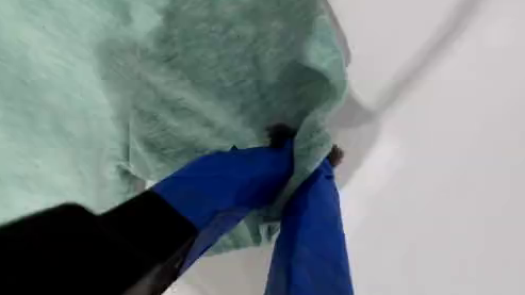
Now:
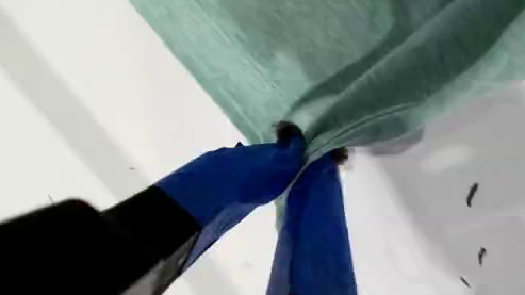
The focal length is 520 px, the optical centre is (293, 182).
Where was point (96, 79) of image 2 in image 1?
out of view
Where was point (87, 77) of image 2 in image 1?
out of view
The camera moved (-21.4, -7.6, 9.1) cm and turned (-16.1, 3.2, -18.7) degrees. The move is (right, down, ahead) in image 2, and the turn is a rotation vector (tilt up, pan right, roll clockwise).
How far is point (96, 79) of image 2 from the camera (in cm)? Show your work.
Match in image 1: out of view, so can't triangulate
Depth by eye: about 24.1 cm
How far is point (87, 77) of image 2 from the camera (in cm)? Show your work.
Match in image 1: out of view, so can't triangulate
Depth by eye: about 24.3 cm
